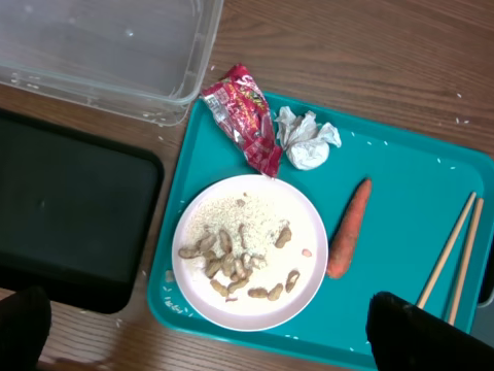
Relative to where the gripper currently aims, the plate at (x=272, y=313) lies 0.076 m right and 0.247 m down.
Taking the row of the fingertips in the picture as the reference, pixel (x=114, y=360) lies below it.
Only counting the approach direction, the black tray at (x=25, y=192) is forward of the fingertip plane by 0.280 m.
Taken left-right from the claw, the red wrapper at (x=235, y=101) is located 0.029 m right.
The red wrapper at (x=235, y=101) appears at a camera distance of 0.384 m.
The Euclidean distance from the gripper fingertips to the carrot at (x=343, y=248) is 0.344 m.
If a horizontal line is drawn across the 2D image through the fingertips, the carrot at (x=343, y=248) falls above it.
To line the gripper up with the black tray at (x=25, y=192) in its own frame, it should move 0.220 m left and 0.107 m down.
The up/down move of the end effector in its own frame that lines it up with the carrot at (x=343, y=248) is 0.169 m down.
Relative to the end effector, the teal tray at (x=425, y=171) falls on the right.
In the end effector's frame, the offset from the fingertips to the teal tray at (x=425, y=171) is 0.280 m right, 0.100 m down and 0.325 m forward.
